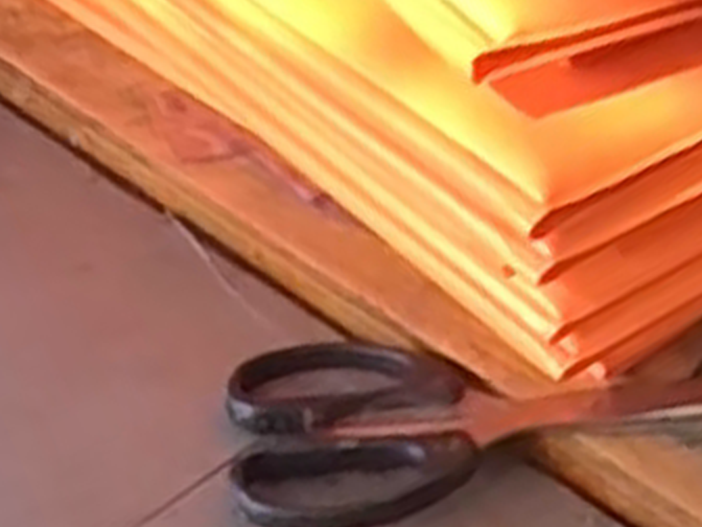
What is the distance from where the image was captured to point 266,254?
495 mm

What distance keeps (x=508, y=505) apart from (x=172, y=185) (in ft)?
0.580

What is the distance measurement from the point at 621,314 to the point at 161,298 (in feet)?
0.522

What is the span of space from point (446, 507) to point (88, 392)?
116 mm

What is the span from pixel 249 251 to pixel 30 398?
99 millimetres

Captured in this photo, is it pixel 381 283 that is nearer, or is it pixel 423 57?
pixel 423 57

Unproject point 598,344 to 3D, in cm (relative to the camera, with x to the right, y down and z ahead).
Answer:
(6.7, 2.2, 39.6)

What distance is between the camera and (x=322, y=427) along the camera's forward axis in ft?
1.389

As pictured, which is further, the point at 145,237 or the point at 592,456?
the point at 145,237

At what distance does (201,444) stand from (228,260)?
91mm

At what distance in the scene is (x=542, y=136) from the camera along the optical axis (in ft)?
1.113

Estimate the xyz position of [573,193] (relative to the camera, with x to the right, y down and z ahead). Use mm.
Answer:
(51, -16, 333)

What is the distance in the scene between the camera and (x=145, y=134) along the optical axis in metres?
0.534

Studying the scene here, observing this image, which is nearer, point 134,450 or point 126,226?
point 134,450

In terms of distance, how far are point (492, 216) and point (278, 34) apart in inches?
3.19

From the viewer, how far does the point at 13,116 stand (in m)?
0.561

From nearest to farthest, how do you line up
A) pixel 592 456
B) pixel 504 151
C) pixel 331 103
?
pixel 504 151 → pixel 331 103 → pixel 592 456

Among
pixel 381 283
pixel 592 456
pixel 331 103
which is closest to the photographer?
pixel 331 103

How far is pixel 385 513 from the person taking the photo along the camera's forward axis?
1.315 feet

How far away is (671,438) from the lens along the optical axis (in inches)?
16.83

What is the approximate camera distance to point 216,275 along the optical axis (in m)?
0.491

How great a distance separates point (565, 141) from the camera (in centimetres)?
34.2

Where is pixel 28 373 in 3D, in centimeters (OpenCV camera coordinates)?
(-10.2, 3.5, 44.7)
